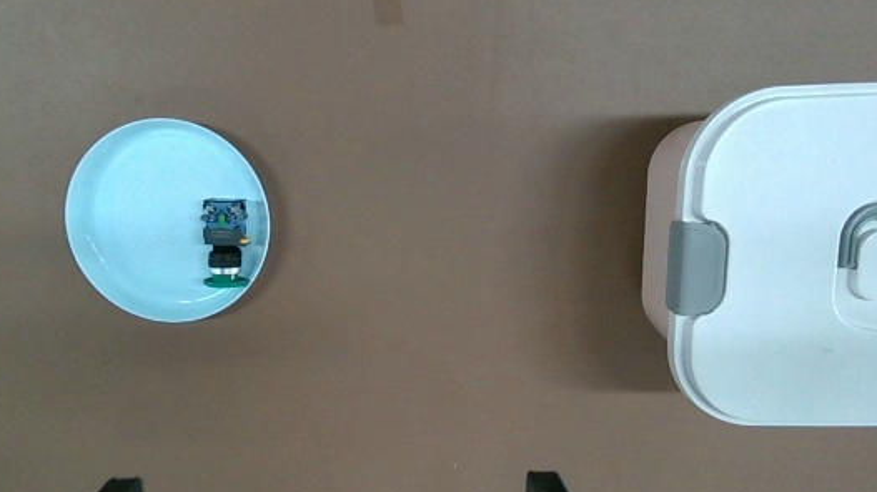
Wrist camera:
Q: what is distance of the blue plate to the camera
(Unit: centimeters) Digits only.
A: 58.7
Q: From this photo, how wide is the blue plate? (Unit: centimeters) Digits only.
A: 18.6
